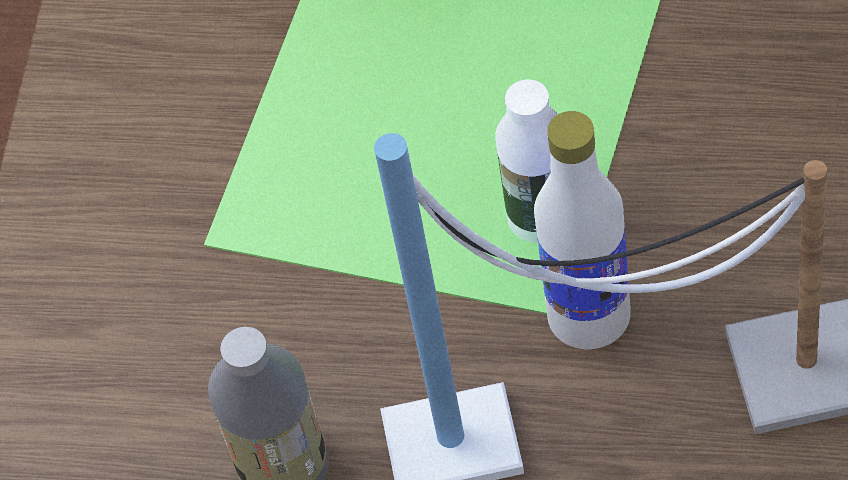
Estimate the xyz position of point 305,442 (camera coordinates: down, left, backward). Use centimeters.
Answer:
(13.7, 8.0, -168.5)

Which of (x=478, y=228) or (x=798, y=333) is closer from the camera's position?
(x=798, y=333)

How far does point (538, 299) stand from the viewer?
180.1 centimetres

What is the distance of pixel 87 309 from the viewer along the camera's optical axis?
1.84 m

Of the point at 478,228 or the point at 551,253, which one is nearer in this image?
the point at 551,253

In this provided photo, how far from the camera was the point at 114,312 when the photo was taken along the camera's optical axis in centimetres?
183.7

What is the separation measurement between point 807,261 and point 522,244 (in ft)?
0.91

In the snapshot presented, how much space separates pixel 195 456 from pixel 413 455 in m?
0.16

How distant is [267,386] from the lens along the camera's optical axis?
1627mm

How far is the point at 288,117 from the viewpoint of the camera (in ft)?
6.27

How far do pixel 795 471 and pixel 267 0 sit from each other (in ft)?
1.91

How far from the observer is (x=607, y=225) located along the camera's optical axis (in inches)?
65.22

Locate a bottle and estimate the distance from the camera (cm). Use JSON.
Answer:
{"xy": [266, 410], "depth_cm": 163.3}

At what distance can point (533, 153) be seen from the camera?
173.5 centimetres

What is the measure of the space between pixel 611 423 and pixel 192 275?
336 mm

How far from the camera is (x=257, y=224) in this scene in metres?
1.86

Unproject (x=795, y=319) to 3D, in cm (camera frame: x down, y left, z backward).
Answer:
(5.6, -26.2, -175.5)

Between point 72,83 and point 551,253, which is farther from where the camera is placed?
point 72,83
